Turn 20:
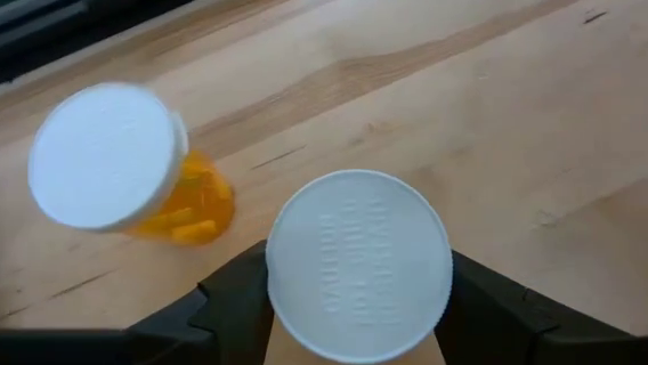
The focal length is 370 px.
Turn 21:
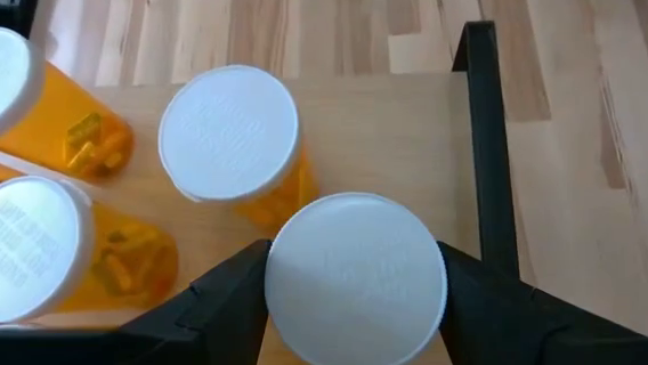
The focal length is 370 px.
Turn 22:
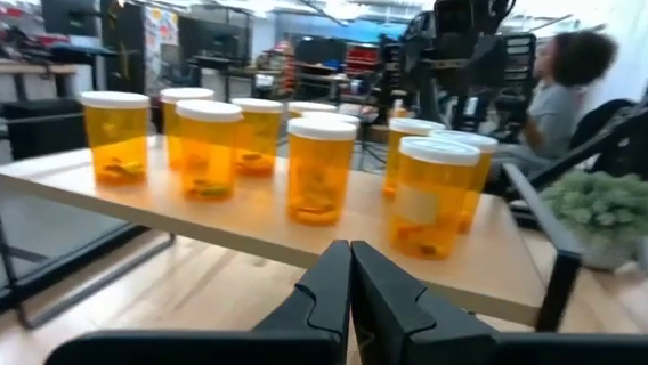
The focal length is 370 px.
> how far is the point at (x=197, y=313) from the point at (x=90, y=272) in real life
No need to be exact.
149 mm
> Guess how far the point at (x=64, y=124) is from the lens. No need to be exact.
2942 mm
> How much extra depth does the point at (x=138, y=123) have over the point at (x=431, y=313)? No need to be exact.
216 mm
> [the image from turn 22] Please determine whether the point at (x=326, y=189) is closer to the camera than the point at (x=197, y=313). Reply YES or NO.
YES
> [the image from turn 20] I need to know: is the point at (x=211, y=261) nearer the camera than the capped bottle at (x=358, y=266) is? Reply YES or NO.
NO
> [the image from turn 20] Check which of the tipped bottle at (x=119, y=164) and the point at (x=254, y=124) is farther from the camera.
the point at (x=254, y=124)
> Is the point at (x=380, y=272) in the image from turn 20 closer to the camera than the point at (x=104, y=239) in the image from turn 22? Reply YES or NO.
YES
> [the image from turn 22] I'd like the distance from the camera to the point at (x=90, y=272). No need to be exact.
414 mm
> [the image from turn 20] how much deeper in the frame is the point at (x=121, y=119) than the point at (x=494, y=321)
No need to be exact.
38 mm
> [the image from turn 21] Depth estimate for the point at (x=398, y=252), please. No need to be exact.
89 mm
